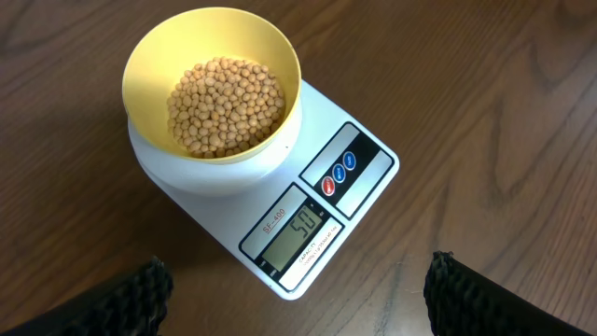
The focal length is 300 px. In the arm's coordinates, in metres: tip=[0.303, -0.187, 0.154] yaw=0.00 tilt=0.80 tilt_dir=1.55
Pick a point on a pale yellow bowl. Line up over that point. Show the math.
Pale yellow bowl: pixel (203, 34)
Going straight down, the gripper lands at: (295, 276)
Offset right in the image ≈ -0.073 m
Offset up in the image ≈ 0.177 m
Image right, in the arm's axes = (cos(yaw), sin(yaw)) = (cos(0.00), sin(0.00)) = (1.000, 0.000)
Image up, in the arm's axes = (-sin(yaw), cos(yaw)) = (0.000, 1.000)
Move = offset right · image right + offset up · image up = -0.073 · (1.000, 0.000) + 0.177 · (0.000, 1.000) = (-0.073, 0.177) m
New position = tip + move = (0.303, -0.187) + (-0.073, 0.177) = (0.230, -0.010) m
Length of the move = √((-0.073)² + 0.177²) = 0.191 m
Lined up before moving (within 0.02 m)? 0.191 ≥ 0.02, so no
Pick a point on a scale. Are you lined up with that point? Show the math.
Scale: pixel (283, 224)
Going straight down, the gripper lands at: (295, 276)
Offset right in the image ≈ -0.010 m
Offset up in the image ≈ 0.039 m
Image right, in the arm's axes = (cos(yaw), sin(yaw)) = (cos(0.00), sin(0.00)) = (1.000, 0.000)
Image up, in the arm's axes = (-sin(yaw), cos(yaw)) = (0.000, 1.000)
Move = offset right · image right + offset up · image up = -0.010 · (1.000, 0.000) + 0.039 · (0.000, 1.000) = (-0.010, 0.039) m
New position = tip + move = (0.303, -0.187) + (-0.010, 0.039) = (0.293, -0.148) m
Length of the move = √((-0.010)² + 0.039²) = 0.040 m
Lined up (within 0.02 m)? 0.040 ≥ 0.02, so no
